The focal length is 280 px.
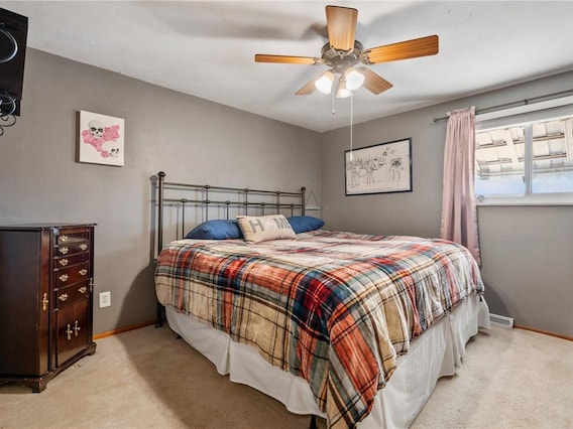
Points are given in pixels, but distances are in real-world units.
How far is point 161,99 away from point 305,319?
2.60 m

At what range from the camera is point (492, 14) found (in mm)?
1757

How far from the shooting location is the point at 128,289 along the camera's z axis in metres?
2.61

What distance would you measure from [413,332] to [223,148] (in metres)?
2.67

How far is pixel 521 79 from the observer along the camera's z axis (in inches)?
100

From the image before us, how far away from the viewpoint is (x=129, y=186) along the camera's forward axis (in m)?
2.61

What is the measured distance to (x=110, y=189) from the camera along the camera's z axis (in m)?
2.50

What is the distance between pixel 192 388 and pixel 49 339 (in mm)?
923

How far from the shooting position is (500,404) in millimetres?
1564

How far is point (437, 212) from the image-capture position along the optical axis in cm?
319

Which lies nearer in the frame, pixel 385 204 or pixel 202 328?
pixel 202 328

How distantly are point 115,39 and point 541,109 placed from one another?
3580 millimetres

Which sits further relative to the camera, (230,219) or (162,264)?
(230,219)

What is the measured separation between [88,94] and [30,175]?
0.81 m

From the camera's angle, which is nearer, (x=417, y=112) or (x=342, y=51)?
(x=342, y=51)

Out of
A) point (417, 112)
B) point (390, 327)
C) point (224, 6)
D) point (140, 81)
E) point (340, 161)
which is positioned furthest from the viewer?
point (340, 161)

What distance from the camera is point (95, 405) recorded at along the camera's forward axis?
1571 mm

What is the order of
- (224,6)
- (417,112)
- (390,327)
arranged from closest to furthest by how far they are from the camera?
(390,327)
(224,6)
(417,112)

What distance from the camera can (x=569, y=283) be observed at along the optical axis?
7.85ft

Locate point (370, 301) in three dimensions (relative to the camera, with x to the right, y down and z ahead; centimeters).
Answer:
(37, 38, 123)

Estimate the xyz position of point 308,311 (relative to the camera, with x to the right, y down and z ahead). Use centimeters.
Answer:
(10, 42, 123)

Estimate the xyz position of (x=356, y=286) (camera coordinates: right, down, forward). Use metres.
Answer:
(0.31, 0.32, 1.25)

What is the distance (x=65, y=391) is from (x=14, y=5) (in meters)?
2.32
